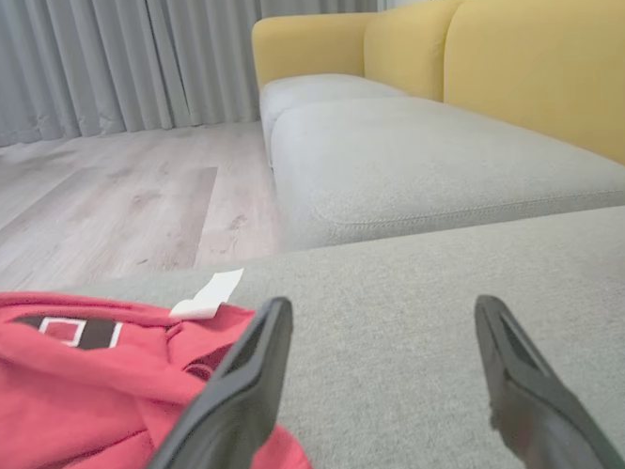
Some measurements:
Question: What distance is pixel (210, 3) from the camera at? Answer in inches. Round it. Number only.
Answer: 130

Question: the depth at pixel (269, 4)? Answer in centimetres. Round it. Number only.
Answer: 335

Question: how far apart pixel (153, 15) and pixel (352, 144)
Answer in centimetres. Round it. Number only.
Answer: 294

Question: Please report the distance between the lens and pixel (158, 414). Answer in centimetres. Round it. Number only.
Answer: 20

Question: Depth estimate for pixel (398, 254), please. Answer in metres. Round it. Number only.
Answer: 0.39

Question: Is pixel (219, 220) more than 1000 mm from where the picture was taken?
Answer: yes

